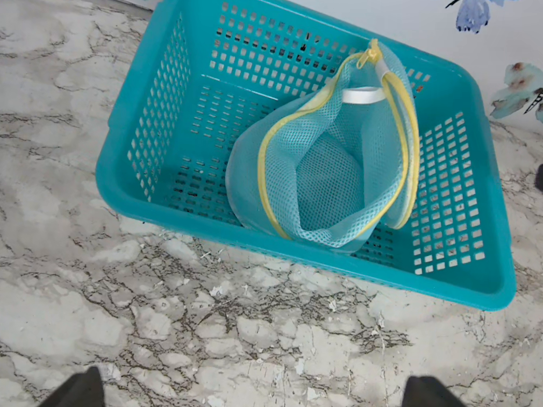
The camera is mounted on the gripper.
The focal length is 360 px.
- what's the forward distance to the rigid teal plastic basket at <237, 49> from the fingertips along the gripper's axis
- Around 38 centimetres to go.
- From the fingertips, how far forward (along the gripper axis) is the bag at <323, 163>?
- It's 33 centimetres.
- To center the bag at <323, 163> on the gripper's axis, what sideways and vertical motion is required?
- Move the gripper 9 centimetres right and 8 centimetres down.
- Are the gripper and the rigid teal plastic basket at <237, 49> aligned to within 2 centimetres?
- no
